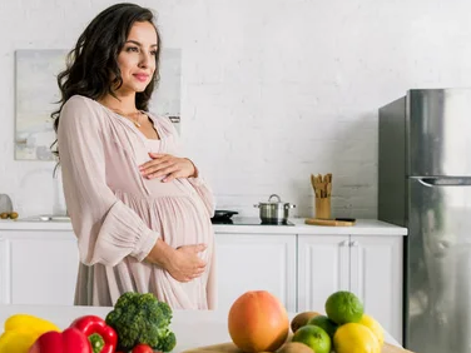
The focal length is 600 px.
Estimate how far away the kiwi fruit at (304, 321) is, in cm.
117.8
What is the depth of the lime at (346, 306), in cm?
105.7
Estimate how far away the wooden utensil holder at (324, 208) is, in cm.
398.6
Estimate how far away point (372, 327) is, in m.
1.07
